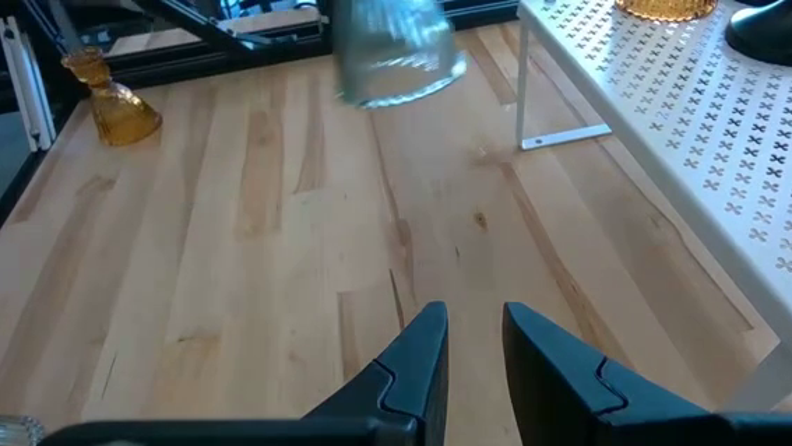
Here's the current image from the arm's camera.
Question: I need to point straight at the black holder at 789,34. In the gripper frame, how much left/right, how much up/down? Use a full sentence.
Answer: Aligning the claw with the black holder at 789,34 in the gripper's frame takes 19.5 centimeters right and 8.2 centimeters up.

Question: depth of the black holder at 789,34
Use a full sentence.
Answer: The black holder at 789,34 is at a depth of 26.6 centimeters.

